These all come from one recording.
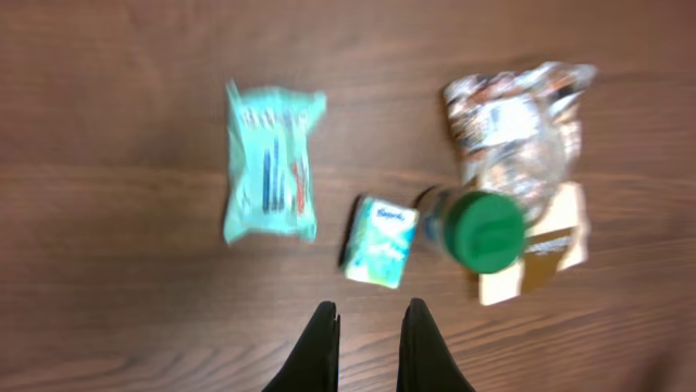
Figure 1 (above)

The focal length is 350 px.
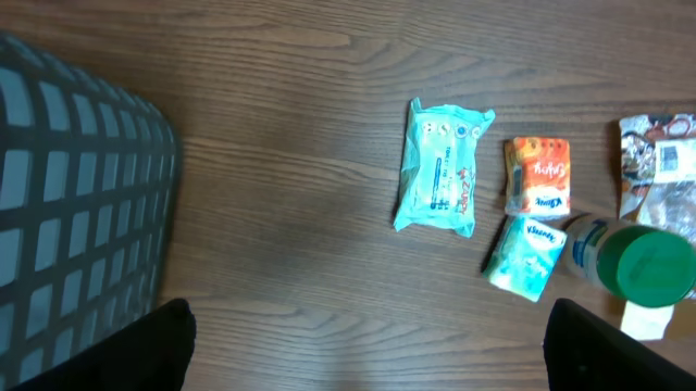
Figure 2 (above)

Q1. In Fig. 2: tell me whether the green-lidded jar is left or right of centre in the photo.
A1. right

